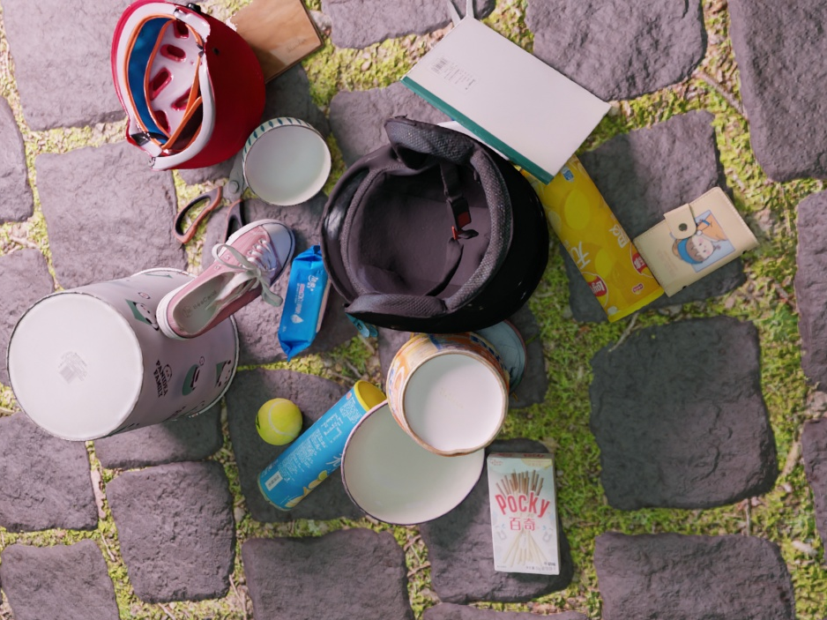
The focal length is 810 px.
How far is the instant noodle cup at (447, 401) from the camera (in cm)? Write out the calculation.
Edge pixels: (385, 392), (508, 392)
Real size ≈ 14.3 cm
Size in pixels = 508 - 385 = 123 px
Distance = focal length · real size / size in pixels = 810 · 14.3 / 123 = 94.2 cm
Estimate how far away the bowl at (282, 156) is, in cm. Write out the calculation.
Edge pixels: (287, 117), (287, 206)
Real size ≈ 11.7 cm
Size in pixels = 206 - 117 = 89 px
Distance = focal length · real size / size in pixels = 810 · 11.7 / 89 = 106.5 cm
